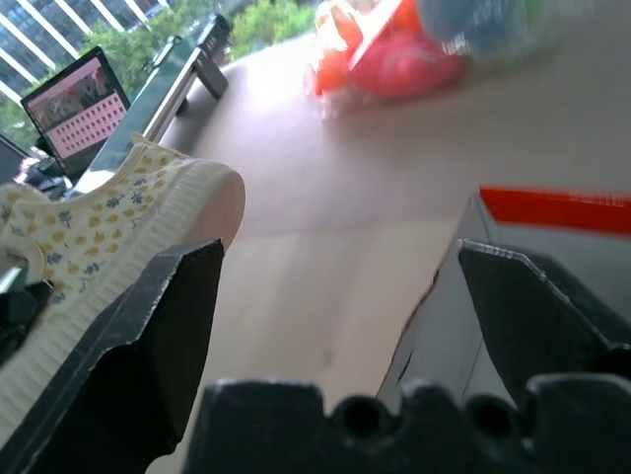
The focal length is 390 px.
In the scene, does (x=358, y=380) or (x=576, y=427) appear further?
(x=358, y=380)

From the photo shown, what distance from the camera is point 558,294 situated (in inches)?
2.60

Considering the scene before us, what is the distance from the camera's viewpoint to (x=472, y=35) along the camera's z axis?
277 mm

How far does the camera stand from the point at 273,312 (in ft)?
0.942

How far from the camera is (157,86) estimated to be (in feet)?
1.675

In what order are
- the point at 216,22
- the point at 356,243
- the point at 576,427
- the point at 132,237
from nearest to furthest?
the point at 576,427
the point at 132,237
the point at 356,243
the point at 216,22

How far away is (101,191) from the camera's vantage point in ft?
0.766

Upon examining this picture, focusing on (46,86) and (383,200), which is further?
(46,86)

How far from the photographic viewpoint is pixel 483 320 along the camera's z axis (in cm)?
9.1

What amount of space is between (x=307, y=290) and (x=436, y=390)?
0.775 ft

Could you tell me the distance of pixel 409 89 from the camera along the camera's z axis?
1.104 feet

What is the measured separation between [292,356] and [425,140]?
0.197m

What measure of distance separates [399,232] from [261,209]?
0.459 ft

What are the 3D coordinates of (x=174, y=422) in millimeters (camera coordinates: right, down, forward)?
(-23, 32, 65)

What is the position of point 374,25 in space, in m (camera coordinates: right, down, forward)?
(0.051, -0.172, 0.319)

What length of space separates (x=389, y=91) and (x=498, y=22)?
99mm

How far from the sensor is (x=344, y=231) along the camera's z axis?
0.986 ft

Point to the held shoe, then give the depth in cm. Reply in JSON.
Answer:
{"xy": [127, 238], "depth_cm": 20.2}
